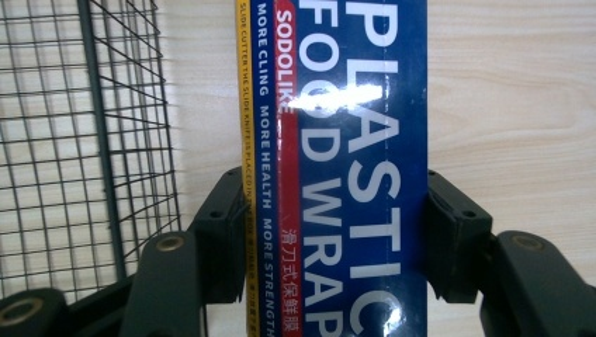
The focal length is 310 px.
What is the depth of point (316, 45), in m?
0.08
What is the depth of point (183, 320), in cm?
4.8
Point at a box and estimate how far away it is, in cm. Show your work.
Location: (332, 54)
Opposite edges: (243, 168), (426, 168)
Apparent span = 426 - 243 = 183 px
Actual span ~ 4.9 cm
Distance = focal length * actual span / apparent span = 310 * 4.9 / 183 = 8.3 cm
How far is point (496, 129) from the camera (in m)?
0.20
